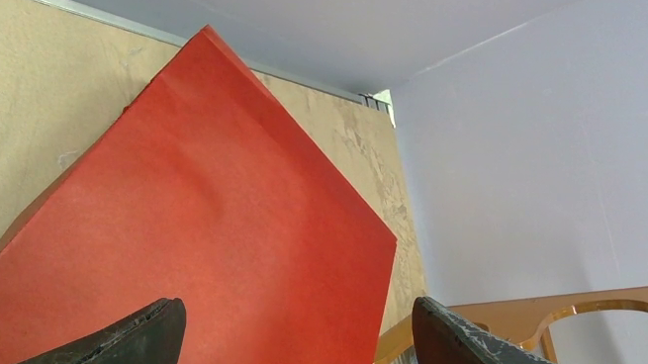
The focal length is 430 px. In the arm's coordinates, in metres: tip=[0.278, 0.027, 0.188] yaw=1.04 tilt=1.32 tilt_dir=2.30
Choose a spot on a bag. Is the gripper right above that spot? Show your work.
Bag: at (219, 242)
Going straight down, the gripper lands at: (76, 337)
Offset right in the picture ~ 0.048 m
Offset up in the picture ~ 0.058 m
Picture right, in the arm's axes = (cos(yaw), sin(yaw)) = (cos(1.04), sin(1.04)) = (0.506, 0.862)
Picture up, in the arm's axes = (-sin(yaw), cos(yaw)) = (-0.862, 0.506)
Move = offset right * picture right + offset up * picture up = 0.048 * (0.506, 0.862) + 0.058 * (-0.862, 0.506) = (-0.026, 0.071) m
Goal = tip + move = (0.278, 0.027) + (-0.026, 0.071) = (0.252, 0.098) m
Distance to move = sqrt((-0.026)**2 + 0.071**2) = 0.076 m
Lined up (within 0.02 m)? 0.076 >= 0.02, so no
